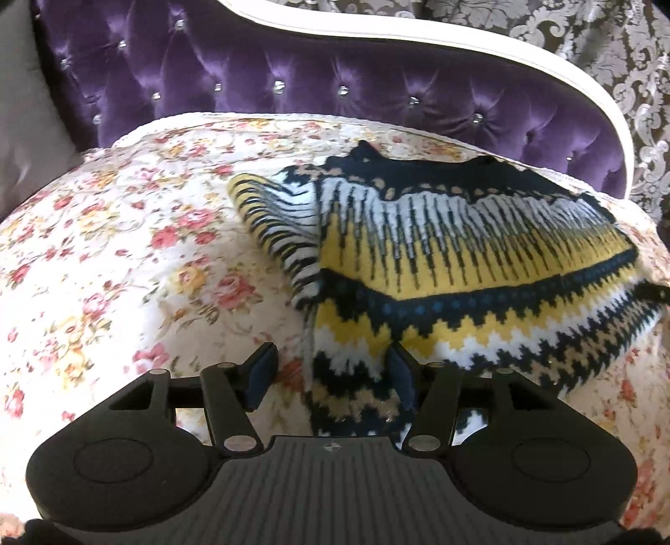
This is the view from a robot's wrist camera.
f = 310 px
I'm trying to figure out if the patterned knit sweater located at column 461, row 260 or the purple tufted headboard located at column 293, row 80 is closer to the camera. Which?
the patterned knit sweater
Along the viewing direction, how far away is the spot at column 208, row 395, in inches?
about 3.2 inches
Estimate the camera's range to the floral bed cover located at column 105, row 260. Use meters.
about 0.174 meters
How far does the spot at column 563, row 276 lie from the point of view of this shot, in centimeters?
about 19.1 centimeters
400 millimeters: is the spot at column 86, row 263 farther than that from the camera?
no
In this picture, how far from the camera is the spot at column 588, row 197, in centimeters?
about 29.1 centimeters
